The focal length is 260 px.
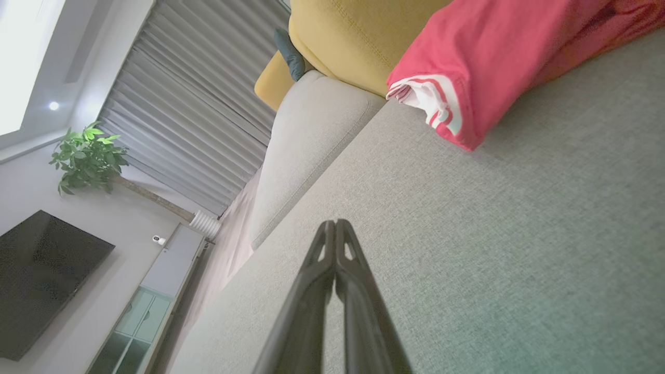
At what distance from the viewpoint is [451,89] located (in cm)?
17.2

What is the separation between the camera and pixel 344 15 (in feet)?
1.52

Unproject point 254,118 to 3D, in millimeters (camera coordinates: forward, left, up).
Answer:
(3671, 1123, 1288)

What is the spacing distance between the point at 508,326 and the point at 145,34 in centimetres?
431.9

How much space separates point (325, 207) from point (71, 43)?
153.91 inches

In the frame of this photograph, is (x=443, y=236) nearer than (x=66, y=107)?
Yes

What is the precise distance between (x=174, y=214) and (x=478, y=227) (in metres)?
4.03

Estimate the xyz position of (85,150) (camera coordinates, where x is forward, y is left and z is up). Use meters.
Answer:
(2.721, 2.726, 0.627)

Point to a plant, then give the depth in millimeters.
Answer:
[88, 158], 2743 millimeters

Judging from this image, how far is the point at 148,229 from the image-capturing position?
3035mm

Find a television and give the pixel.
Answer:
[41, 280]

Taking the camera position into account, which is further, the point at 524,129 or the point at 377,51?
the point at 377,51

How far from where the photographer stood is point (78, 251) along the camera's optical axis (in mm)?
2272

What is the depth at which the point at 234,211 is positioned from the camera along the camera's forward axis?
3519 mm

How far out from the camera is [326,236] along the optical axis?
92 mm

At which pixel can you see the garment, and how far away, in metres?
(499,57), 0.169 metres

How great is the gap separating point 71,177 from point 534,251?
12.920 feet

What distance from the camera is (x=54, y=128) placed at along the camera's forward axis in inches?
120.15

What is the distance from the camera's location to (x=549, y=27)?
0.15 meters
